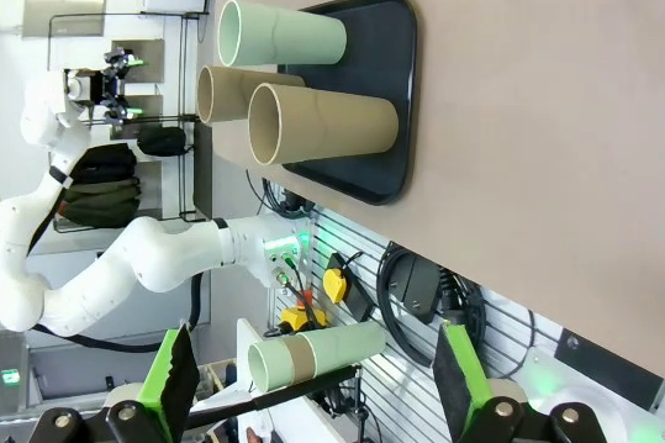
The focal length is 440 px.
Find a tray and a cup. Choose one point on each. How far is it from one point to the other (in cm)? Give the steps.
Tray: pixel (380, 58), depth ≈ 51.5 cm
Cup: pixel (257, 33), depth ≈ 50.2 cm
Offset in the image plane ≈ 15.2 cm
Depth offset = 51.5 - 50.2 = 1.3 cm
Straight-line distance = √(offset in the image plane² + depth offset²) = √(15.2² + 1.3²) = 15.3 cm
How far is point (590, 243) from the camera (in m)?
0.309
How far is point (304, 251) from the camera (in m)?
1.011
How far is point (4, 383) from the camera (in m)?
3.449
